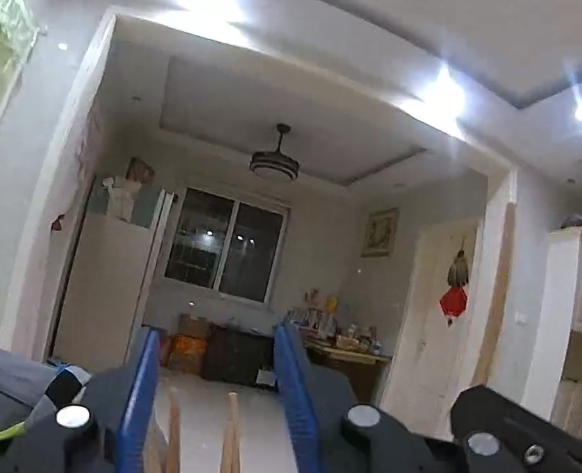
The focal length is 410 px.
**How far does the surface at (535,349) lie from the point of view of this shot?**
The surface at (535,349) has a depth from the camera of 106.0 inches.

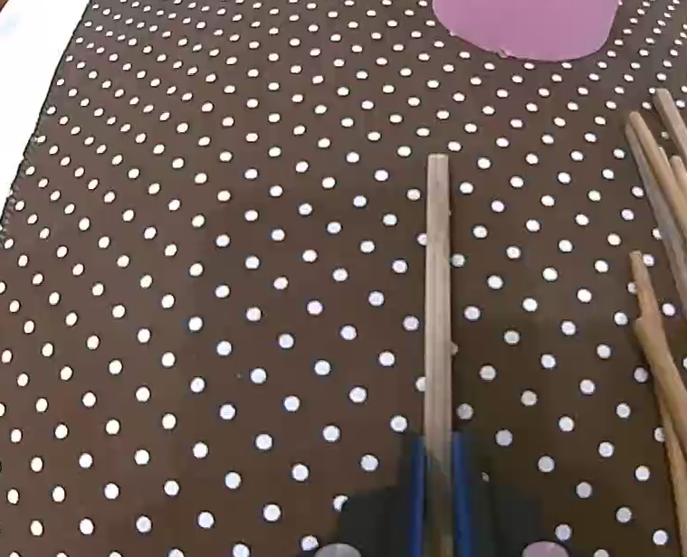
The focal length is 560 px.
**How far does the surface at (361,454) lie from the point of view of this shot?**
The surface at (361,454) has a depth from the camera of 4.7 inches.

